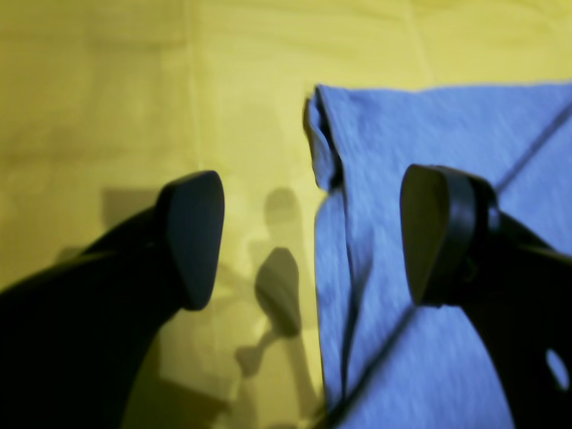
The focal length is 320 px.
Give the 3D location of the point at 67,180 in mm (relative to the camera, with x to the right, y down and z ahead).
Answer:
(-104, -16, 167)

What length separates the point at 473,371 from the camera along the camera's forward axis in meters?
0.18

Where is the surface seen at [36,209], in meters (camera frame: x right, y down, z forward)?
(-0.113, -0.002, 0.159)

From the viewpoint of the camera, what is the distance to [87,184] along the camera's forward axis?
168 mm

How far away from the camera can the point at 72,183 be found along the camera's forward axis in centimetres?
16.7

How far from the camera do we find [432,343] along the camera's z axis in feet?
0.58

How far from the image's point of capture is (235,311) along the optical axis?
0.17 m

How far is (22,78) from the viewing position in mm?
169

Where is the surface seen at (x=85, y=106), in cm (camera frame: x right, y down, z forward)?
(-10.0, -5.4, 17.3)

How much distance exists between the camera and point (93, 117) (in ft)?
0.56

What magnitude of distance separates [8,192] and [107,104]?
0.195ft

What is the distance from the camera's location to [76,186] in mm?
167

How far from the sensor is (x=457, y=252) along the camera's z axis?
71 mm
